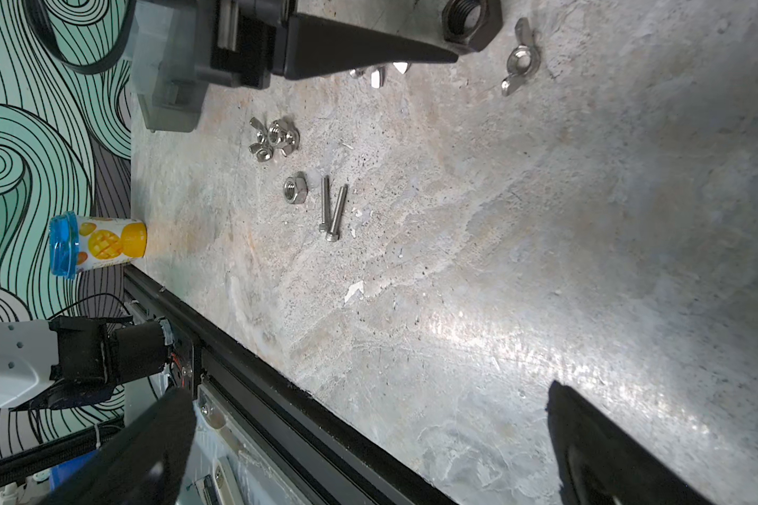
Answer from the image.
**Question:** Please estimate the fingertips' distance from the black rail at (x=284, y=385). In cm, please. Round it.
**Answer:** 22

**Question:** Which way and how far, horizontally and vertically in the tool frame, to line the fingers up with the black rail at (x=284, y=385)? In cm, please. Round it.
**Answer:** left 6, then down 17

